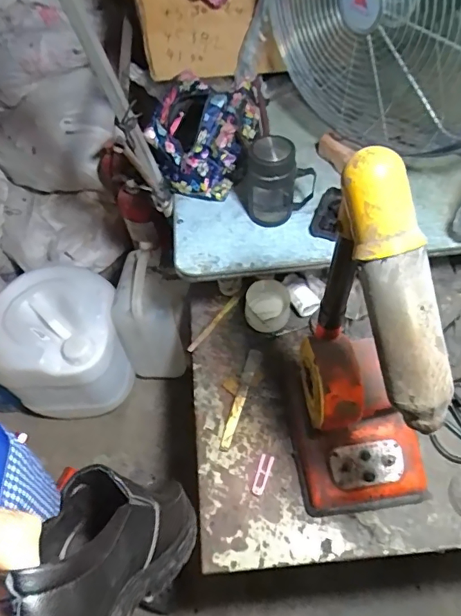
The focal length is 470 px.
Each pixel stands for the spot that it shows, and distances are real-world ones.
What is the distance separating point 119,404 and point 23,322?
325 mm

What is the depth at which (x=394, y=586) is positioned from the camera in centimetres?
100.7

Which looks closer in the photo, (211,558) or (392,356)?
(392,356)

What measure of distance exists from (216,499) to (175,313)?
45.9cm

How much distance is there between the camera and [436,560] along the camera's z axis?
1.023 m

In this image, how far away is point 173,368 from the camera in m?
1.273

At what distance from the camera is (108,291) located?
111.7 centimetres

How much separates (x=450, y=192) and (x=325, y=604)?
888mm

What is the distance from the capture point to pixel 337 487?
0.703 m

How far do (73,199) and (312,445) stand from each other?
3.664 feet

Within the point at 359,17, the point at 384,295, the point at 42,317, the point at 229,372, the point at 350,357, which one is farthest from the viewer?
the point at 42,317

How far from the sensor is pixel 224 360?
90.1 cm

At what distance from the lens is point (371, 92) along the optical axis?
0.750 metres

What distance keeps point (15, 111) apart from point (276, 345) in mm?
1041

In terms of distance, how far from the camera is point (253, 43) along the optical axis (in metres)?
0.894

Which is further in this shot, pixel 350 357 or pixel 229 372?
pixel 229 372

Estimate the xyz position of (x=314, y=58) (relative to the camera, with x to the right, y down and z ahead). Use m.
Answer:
(0.151, -0.449, 0.844)

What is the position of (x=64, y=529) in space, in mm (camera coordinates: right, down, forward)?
(-134, 178, 374)

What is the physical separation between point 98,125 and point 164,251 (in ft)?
1.444

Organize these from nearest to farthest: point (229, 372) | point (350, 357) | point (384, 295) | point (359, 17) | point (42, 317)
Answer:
1. point (384, 295)
2. point (350, 357)
3. point (359, 17)
4. point (229, 372)
5. point (42, 317)

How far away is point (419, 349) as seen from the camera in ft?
1.388

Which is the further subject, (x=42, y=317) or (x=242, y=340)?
(x=42, y=317)

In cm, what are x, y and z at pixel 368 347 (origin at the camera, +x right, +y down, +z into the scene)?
(20.1, 5.7, 67.6)
